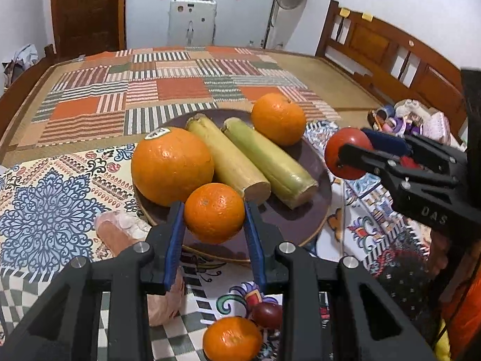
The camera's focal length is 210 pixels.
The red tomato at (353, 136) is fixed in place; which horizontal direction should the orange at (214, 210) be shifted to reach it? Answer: Right
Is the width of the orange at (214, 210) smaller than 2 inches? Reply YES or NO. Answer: YES
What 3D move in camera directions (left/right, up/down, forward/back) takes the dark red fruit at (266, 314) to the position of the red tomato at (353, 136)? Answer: Right 3.4 inches, up 4.9 inches and forward 1.9 inches
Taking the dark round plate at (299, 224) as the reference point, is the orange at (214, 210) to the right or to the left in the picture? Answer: Left
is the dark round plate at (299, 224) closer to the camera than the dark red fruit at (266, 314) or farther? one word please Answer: Farther
